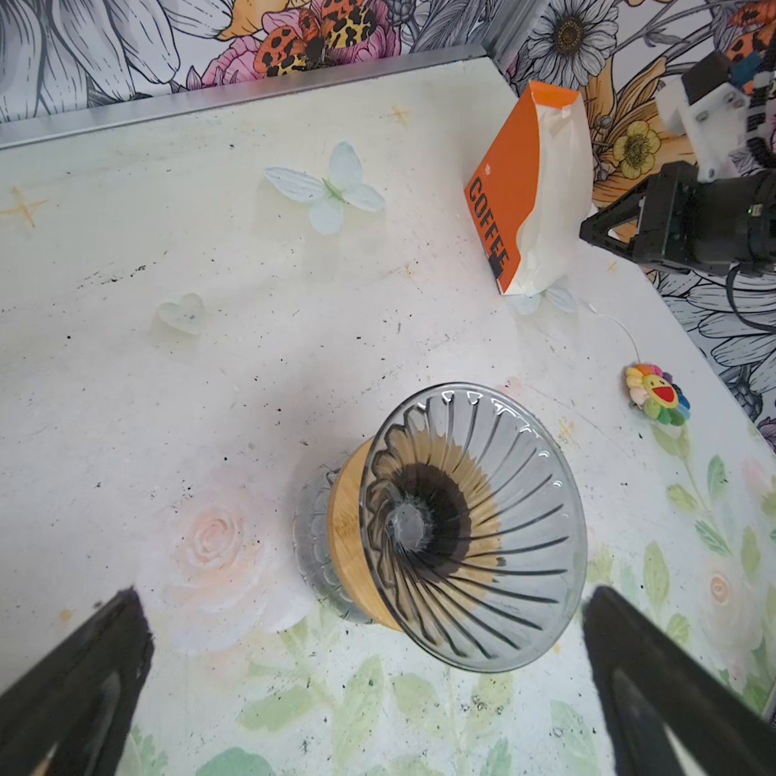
The approach-axis offset between the TCP and the orange filter pack is 36 cm.
To bring the tool in line with the orange filter pack, nudge it right.
